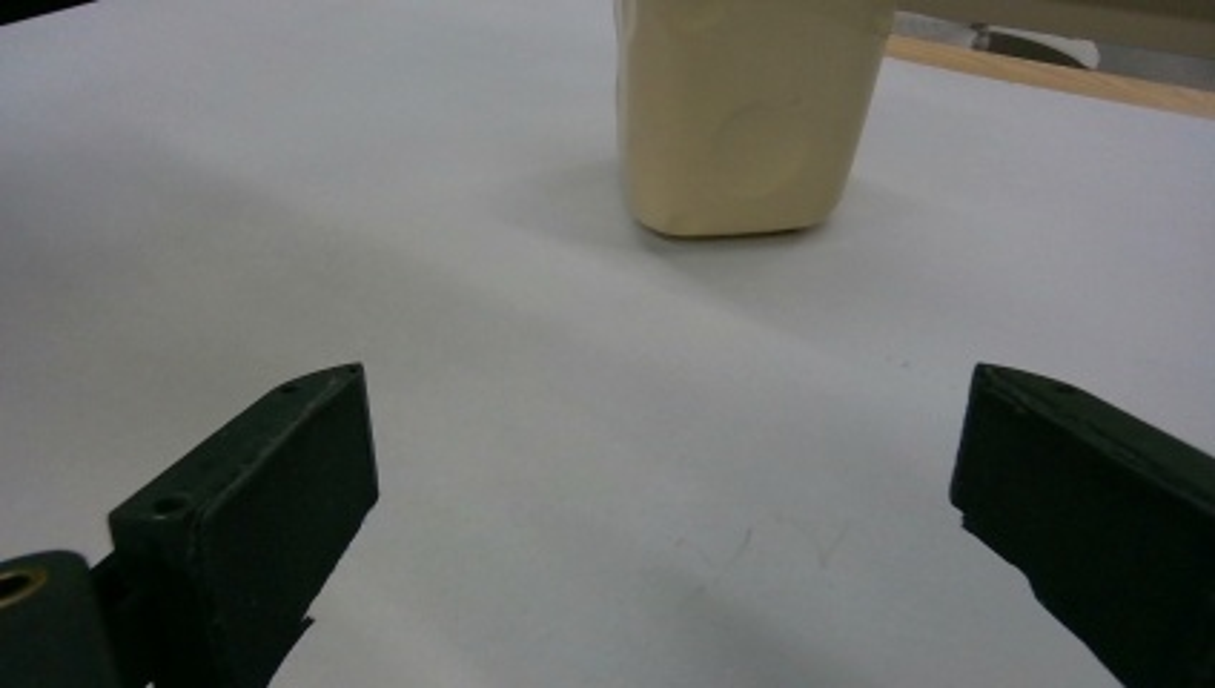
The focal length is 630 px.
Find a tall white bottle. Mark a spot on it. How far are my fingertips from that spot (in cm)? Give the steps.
Where the fingertips would meet: pixel (655, 379), depth ≈ 11.2 cm
Tall white bottle: pixel (749, 73), depth ≈ 19.0 cm
Forward = object depth - fingertip depth = 19.0 - 11.2 = 7.8 cm
Right of the fingertips ≈ 3.5 cm
Down from the fingertips ≈ -8.9 cm
Straight-line distance = sqrt(forward^2 + right^2 + down^2) = sqrt(7.8^2 + 3.5^2 + (-8.9)^2) = 12.3 cm
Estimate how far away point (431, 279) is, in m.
0.230
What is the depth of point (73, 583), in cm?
5.5
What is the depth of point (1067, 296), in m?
0.212
